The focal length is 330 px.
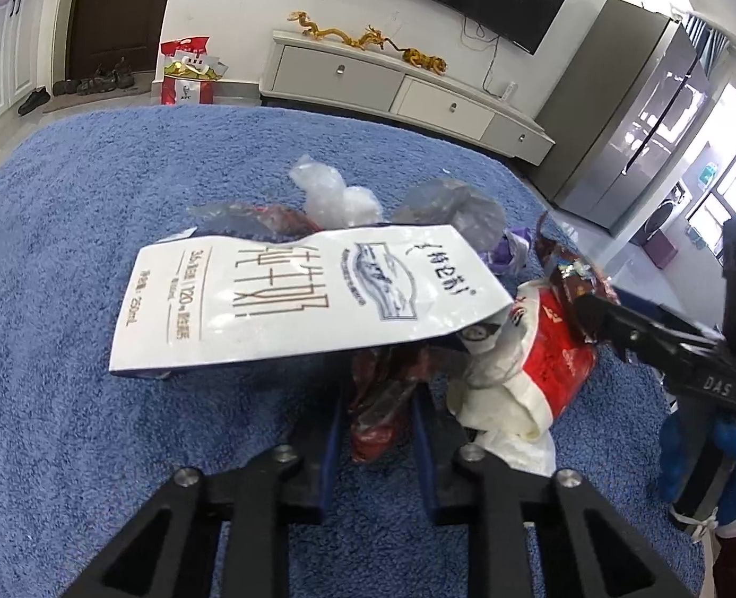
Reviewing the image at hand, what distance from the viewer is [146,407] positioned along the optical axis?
9.4 cm

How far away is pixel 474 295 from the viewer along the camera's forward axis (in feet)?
0.34

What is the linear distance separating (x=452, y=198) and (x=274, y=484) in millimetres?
127

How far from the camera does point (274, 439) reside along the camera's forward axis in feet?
0.35

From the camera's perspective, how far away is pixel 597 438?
0.15 meters

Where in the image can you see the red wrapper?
[377, 405]

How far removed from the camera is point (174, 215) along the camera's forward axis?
153 millimetres

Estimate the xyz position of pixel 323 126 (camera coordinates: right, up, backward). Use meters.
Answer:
(-0.042, 0.161, -0.272)

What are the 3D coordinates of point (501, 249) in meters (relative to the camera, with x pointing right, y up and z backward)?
(0.083, 0.031, -0.190)

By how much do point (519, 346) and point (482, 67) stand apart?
2.10 meters

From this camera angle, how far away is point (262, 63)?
1265 mm

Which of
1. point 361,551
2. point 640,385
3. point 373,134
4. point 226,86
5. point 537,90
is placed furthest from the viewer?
point 537,90

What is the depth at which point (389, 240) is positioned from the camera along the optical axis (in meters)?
0.12

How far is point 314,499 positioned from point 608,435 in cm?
19.9

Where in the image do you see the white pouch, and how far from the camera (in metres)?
[298, 299], 0.094 metres

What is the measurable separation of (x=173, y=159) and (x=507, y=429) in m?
0.25

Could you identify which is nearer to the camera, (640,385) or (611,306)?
(611,306)

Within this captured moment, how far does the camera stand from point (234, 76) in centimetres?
127.5

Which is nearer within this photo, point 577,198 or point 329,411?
point 329,411
